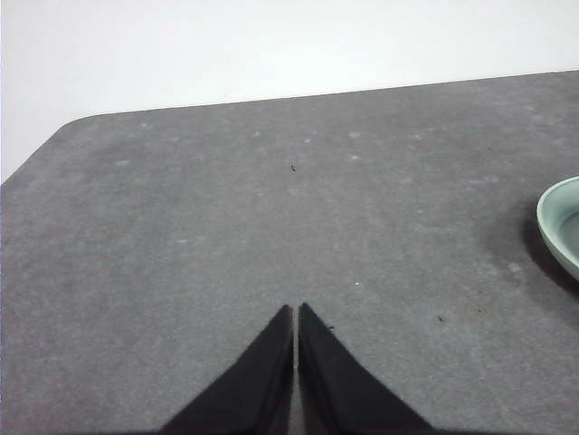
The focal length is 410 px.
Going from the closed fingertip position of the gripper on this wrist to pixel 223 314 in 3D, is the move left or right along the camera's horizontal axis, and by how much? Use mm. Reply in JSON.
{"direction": "left", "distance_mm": 52}

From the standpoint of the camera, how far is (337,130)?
0.567 m

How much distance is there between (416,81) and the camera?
72.2 centimetres

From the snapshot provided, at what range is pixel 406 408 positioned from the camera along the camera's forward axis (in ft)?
0.237

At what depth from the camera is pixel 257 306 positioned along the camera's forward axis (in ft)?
0.956

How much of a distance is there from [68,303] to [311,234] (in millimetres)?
197

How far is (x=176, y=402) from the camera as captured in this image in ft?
0.761

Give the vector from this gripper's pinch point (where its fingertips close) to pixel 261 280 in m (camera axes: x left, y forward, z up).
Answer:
(0.027, 0.191, -0.018)

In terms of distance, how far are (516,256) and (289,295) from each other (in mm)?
180

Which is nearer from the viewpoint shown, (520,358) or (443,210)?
(520,358)

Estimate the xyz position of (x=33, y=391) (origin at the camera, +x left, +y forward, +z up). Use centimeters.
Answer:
(15.5, 24.3, -10.2)

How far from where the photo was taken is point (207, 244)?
1.178 ft

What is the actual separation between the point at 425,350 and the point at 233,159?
1.102 ft

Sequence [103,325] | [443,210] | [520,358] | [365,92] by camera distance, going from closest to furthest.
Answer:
[520,358]
[103,325]
[443,210]
[365,92]

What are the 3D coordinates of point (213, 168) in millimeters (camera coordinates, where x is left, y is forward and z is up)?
(99, 488, 59)

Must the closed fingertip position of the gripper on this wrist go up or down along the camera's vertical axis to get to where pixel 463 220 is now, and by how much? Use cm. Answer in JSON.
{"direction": "up", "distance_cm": 2.7}

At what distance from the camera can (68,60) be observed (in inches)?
24.84

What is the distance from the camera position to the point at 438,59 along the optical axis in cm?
70.8

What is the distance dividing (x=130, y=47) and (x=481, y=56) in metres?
0.581

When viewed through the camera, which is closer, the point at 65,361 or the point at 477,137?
the point at 65,361

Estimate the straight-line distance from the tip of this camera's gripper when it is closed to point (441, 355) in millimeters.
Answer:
161

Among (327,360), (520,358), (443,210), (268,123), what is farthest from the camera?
(268,123)

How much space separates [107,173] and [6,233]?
0.428 feet

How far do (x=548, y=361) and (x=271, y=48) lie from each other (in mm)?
581

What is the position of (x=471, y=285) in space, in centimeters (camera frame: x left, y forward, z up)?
(-12.6, 29.7, -4.9)

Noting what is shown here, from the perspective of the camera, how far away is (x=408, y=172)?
451mm

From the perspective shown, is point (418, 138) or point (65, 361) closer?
point (65, 361)
